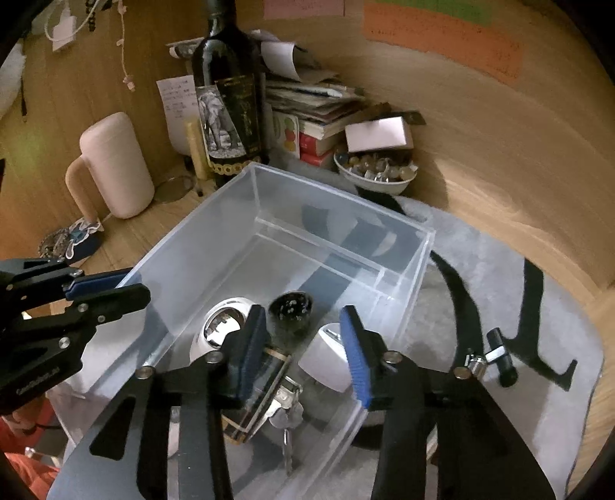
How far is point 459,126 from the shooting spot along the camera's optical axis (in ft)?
0.716

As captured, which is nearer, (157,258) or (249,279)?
(157,258)

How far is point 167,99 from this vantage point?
10.67 inches

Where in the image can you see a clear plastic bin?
(330, 200)

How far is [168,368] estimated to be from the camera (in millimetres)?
157

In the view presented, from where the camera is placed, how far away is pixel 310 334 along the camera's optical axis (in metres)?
0.180

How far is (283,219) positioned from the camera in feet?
0.736

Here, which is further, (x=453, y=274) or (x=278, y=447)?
(x=453, y=274)

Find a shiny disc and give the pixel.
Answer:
(223, 327)

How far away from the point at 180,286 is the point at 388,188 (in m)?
0.237

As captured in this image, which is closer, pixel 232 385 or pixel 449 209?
pixel 232 385

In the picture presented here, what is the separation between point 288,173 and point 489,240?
10.44 inches

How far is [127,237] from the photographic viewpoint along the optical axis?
26.7 cm

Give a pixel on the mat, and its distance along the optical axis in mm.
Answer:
(499,269), 210 mm

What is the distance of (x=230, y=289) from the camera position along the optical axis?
207mm

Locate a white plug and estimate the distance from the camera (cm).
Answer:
[327, 353], 13.3 cm

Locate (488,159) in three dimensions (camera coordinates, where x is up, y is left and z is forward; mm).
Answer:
(125, -241, 217)

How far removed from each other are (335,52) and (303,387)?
400mm

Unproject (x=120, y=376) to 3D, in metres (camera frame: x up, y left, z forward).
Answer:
(-0.106, 0.159, 0.143)

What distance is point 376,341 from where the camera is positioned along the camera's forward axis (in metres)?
0.090

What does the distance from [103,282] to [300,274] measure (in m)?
0.164
